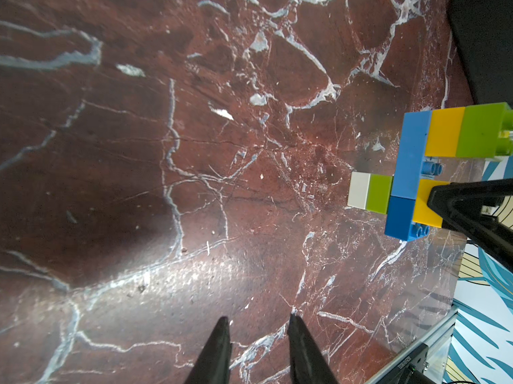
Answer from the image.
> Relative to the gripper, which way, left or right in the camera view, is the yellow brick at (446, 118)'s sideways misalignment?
right
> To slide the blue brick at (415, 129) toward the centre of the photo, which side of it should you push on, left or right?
right
